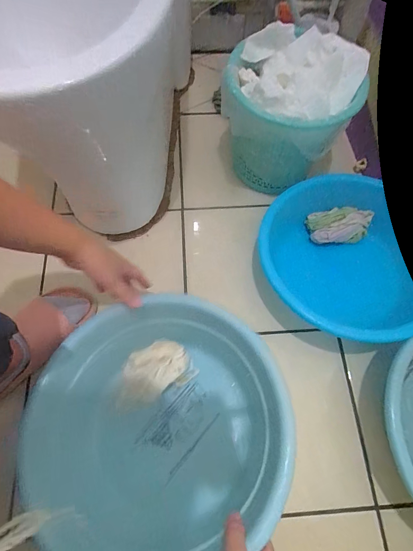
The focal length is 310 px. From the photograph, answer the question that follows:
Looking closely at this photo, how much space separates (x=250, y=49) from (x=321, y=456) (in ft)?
2.75

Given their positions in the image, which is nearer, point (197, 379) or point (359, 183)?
point (197, 379)

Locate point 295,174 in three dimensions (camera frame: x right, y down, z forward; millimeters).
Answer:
(196, -222, 680)

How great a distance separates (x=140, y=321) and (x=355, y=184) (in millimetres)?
533

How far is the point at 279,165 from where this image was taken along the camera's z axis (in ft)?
2.12

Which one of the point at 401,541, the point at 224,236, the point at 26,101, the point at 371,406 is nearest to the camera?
the point at 26,101

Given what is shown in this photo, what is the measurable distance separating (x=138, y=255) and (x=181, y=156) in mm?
330

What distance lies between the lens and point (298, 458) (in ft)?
2.24

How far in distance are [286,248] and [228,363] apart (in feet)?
0.88

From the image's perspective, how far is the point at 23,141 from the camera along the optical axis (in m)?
0.43

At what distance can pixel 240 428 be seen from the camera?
52.4cm

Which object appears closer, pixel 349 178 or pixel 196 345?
pixel 196 345

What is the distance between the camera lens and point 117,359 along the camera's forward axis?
1.826 feet

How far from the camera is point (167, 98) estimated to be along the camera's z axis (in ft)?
2.65

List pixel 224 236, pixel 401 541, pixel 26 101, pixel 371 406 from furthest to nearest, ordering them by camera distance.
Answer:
pixel 224 236, pixel 371 406, pixel 401 541, pixel 26 101

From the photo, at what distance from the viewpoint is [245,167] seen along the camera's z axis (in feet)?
2.31

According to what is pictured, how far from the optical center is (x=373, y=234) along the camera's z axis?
710mm

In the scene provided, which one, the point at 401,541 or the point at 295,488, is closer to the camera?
the point at 401,541

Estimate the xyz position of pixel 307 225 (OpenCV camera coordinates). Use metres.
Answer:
(0.225, -0.112, 0.690)

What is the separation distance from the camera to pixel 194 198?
823 mm

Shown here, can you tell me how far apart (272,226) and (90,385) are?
0.45m

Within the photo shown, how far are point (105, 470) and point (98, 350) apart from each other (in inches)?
7.53

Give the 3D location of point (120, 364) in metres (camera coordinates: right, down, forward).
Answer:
(-0.155, 0.162, 0.560)
